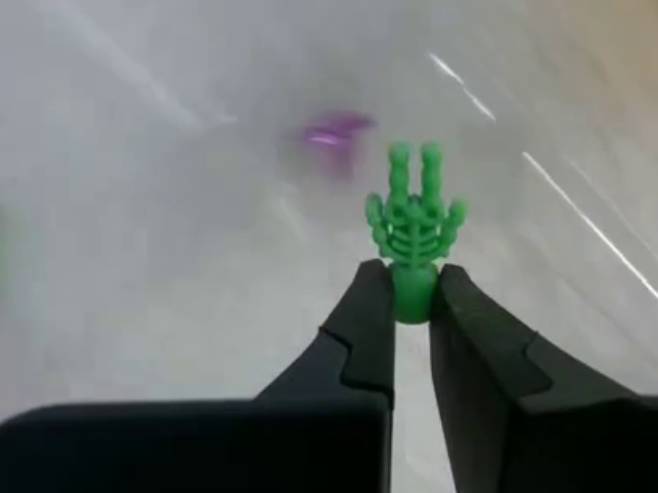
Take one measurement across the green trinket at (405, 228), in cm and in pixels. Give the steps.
Actual size ≈ 1.8 cm
Edge pixels: (368, 215), (452, 245)
Size in pixels = √((452 − 368)² + (245 − 215)²) = 89 px
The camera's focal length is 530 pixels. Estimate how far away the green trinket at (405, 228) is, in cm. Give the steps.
Depth = focal length × actual size / size in pixels = 530 × 1.8 / 89 = 10.7 cm
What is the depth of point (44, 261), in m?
0.161
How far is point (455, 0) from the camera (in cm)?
15.1
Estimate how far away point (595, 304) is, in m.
0.174
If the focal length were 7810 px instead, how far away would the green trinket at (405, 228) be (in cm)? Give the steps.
Depth = focal length × actual size / size in pixels = 7810 × 1.8 / 89 = 158.0 cm
